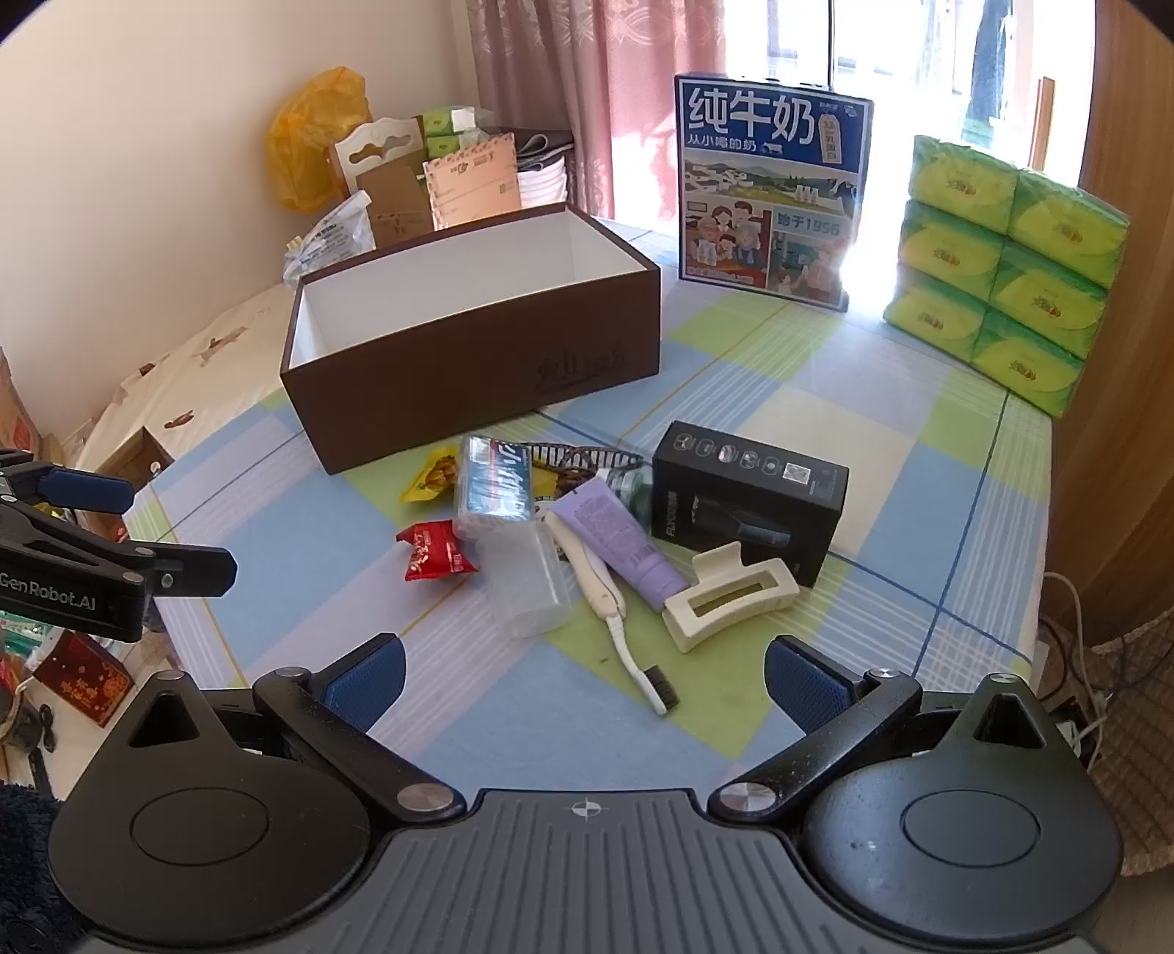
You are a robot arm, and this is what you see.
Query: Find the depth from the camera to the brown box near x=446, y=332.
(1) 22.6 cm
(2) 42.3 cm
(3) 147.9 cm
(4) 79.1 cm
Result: (2)
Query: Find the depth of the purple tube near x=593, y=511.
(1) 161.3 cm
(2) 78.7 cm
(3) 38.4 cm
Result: (3)
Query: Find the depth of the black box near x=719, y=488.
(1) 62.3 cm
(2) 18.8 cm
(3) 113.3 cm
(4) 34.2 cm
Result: (4)
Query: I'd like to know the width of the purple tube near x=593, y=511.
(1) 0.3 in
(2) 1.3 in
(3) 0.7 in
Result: (2)
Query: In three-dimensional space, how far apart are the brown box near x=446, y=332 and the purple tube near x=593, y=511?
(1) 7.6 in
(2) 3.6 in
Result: (1)
